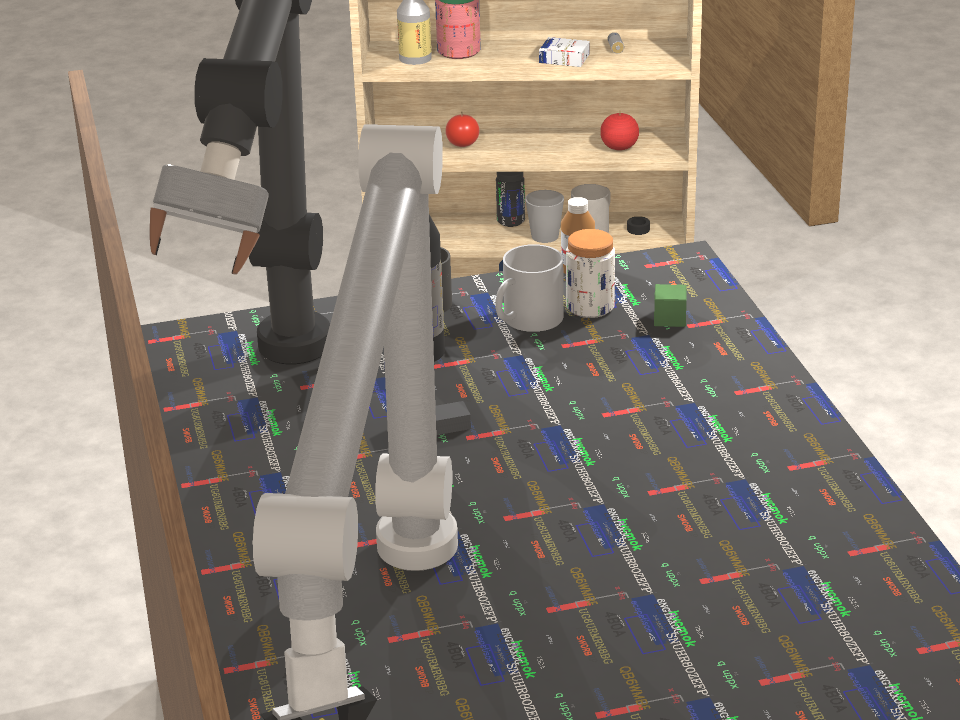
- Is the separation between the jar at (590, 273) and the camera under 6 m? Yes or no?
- yes
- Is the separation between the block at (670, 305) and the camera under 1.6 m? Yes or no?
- no
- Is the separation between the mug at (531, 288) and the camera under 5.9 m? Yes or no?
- yes
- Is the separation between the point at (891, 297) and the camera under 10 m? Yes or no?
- yes
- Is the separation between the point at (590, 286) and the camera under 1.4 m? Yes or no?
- no
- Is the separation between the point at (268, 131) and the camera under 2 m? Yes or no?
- no
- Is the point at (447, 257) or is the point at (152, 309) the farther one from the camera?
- I'd go with the point at (152, 309).
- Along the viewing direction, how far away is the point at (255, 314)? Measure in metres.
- Roughly 2.90 m from the viewpoint.
